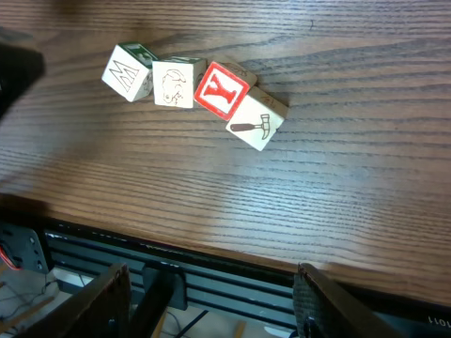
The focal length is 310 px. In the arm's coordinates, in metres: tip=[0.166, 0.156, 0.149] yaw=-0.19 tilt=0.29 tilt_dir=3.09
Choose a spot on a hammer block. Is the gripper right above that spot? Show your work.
Hammer block: pixel (260, 115)
Going straight down, the gripper lands at: (266, 136)
Gap right in the image ≈ -0.005 m
Gap up in the image ≈ 0.014 m
Image right, in the arm's axes = (cos(yaw), sin(yaw)) = (cos(-0.19), sin(-0.19)) = (0.982, -0.189)
Image up, in the arm's axes = (-sin(yaw), cos(yaw)) = (0.189, 0.982)
Move = gap right · image right + gap up · image up = -0.005 · (0.982, -0.189) + 0.014 · (0.189, 0.982) = (-0.002, 0.015) m
Goal = tip + move = (0.166, 0.156) + (-0.002, 0.015) = (0.164, 0.171) m
Length of the move = √((-0.002)² + 0.015²) = 0.015 m
Lined up (within 0.02 m)? 0.015 < 0.02, so yes
